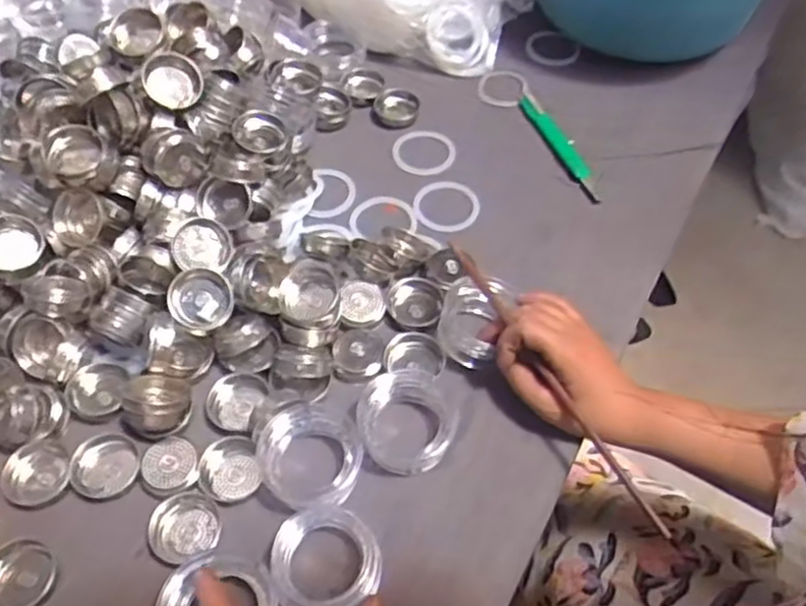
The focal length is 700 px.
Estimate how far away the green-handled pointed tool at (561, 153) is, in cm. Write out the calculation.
Edge pixels: (523, 95), (600, 200)
Real span across the view ≈ 12.5 cm
Apparent span = √((600 − 523)² + (200 − 95)²) = 130 px
Depth = focal length × real span / apparent span = 700 × 12.5 / 130 = 67.3 cm
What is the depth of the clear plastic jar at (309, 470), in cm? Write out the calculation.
Edge pixels: (255, 455), (363, 455)
Real span across the view ≈ 7.3 cm
Apparent span = 363 − 255 = 108 px
Depth = focal length × real span / apparent span = 700 × 7.3 / 108 = 47.3 cm
